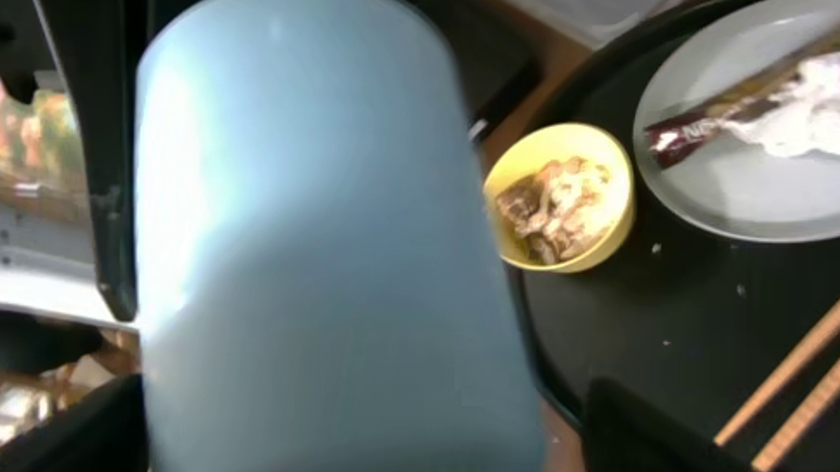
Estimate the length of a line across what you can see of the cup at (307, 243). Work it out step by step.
Physical size ≈ 5.7 cm
Edge pixels: (137, 243), (493, 243)
Size in pixels = 493 − 137 = 356 px
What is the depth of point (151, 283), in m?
0.087
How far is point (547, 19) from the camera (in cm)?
56.0
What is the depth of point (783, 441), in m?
0.316
